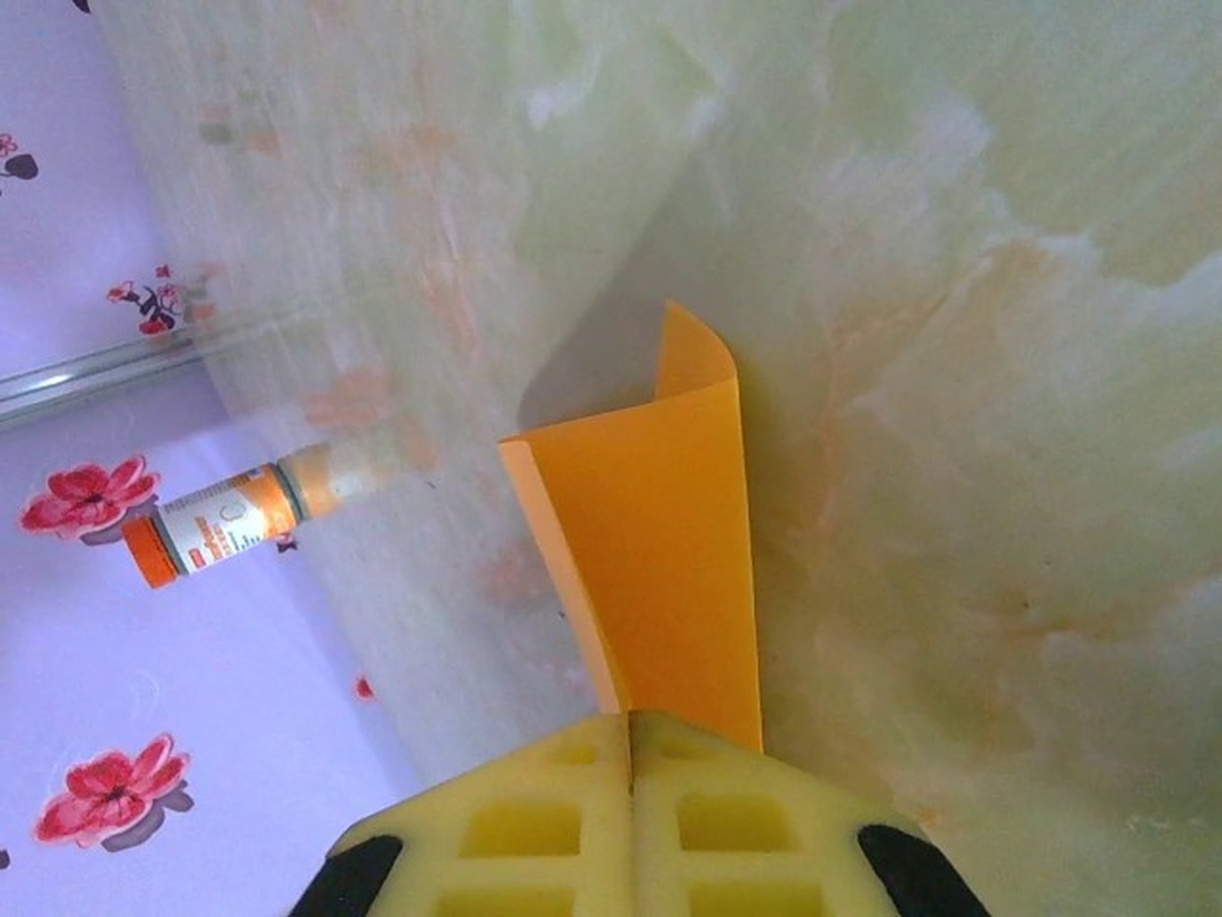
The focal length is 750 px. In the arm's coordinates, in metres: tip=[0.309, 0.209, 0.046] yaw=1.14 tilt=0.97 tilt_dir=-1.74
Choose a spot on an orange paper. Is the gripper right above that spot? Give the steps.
Orange paper: at (634, 491)
Spot straight below the gripper: (815, 625)
Error right in the picture ≈ -0.023 m
Error up in the picture ≈ 0.018 m
Picture right, in the arm's axes = (cos(yaw), sin(yaw)) = (cos(1.14), sin(1.14)) = (0.418, 0.909)
Picture up, in the arm's axes = (-sin(yaw), cos(yaw)) = (-0.909, 0.418)
Move = error right × picture right + error up × picture up = -0.023 × (0.418, 0.909) + 0.018 × (-0.909, 0.418) = (-0.026, -0.013) m
Target = tip + move = (0.309, 0.209) + (-0.026, -0.013) = (0.283, 0.196) m
Length of the move = √((-0.026)² + (-0.013)²) = 0.029 m
Lined up (within 0.02 m)? 0.029 ≥ 0.02, so no
